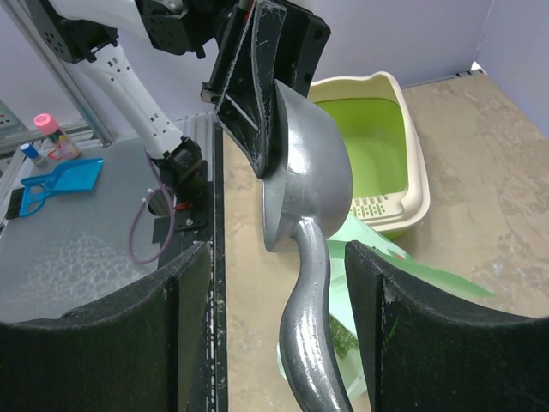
Looking down the gripper's axis, how far ahead of the tips is the metal scoop @ (307, 193)?
(A) 3.9 centimeters (B) 2.5 centimeters
B

Please say if the metal scoop @ (307, 193) is on the left or right of the tool.
(A) right (B) left
A

